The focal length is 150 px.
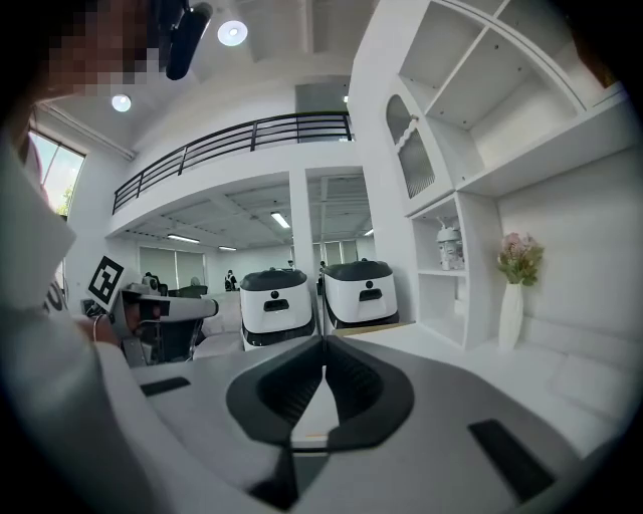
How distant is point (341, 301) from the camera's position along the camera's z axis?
1.018 metres

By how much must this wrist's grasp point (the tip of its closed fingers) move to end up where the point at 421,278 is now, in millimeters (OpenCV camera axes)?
(435, 29, 499)

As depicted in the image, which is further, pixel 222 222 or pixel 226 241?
pixel 226 241

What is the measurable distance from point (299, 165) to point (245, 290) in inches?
66.86

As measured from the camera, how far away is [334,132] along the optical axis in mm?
2036

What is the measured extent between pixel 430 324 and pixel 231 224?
4.655 m

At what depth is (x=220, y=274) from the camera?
6020 millimetres

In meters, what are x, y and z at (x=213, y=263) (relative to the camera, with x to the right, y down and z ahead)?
(-5.096, 0.153, 6.023)

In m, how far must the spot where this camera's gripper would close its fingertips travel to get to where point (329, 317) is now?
1.086

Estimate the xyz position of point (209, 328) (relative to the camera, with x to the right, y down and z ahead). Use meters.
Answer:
(-1.215, 0.723, 1.288)

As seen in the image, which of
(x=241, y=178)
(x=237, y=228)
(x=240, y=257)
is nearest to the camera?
(x=241, y=178)

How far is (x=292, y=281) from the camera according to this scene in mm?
1044

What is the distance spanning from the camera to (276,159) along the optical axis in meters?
1.778

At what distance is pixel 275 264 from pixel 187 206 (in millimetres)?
4023

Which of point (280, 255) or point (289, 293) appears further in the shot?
point (280, 255)

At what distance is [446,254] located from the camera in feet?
1.486

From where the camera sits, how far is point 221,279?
6017 mm

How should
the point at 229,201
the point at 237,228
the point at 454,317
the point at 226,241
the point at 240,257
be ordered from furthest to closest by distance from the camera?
the point at 240,257, the point at 226,241, the point at 237,228, the point at 229,201, the point at 454,317

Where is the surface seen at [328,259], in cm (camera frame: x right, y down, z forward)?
(14.1, -2.9, 698.5)

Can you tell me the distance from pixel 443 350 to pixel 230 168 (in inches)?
107.84

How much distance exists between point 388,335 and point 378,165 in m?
1.508

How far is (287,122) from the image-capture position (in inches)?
78.47

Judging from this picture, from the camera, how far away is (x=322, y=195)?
2784 millimetres

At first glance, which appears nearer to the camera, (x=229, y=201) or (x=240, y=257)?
(x=229, y=201)

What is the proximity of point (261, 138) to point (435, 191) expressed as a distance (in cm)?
275.3

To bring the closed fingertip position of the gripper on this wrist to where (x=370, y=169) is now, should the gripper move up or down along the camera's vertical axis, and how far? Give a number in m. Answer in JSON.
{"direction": "up", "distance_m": 1.113}

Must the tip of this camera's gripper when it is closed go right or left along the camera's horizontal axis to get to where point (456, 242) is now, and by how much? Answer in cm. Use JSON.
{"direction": "right", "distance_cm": 46.0}
